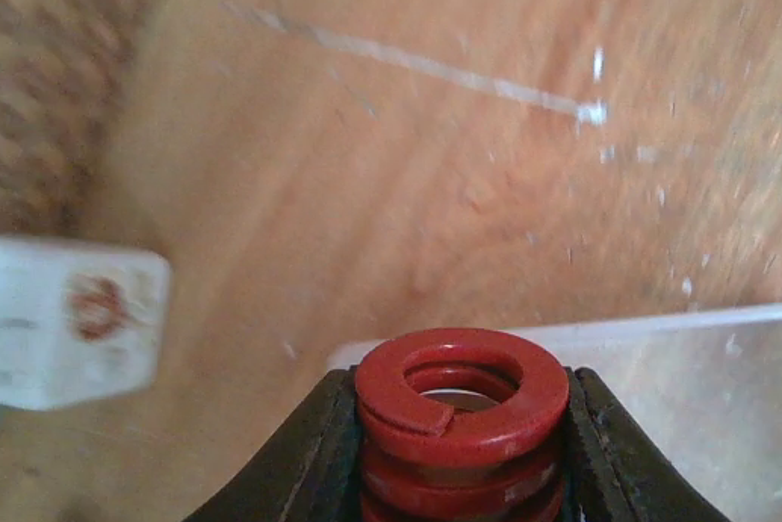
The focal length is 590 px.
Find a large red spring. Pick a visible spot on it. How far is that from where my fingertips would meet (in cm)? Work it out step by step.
Where the fingertips would meet: at (462, 396), depth ≈ 9.5 cm
Large red spring: at (483, 435), depth ≈ 6.8 cm
Forward = object depth − fingertip depth = 6.8 − 9.5 = -2.7 cm
Right of the fingertips ≈ 0.2 cm
Down from the fingertips ≈ -0.5 cm
Distance = √(forward² + right² + down²) = √((-2.7)² + 0.2² + (-0.5)²) = 2.8 cm
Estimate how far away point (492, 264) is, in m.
0.22
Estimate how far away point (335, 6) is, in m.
0.25
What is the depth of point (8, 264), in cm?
20.7
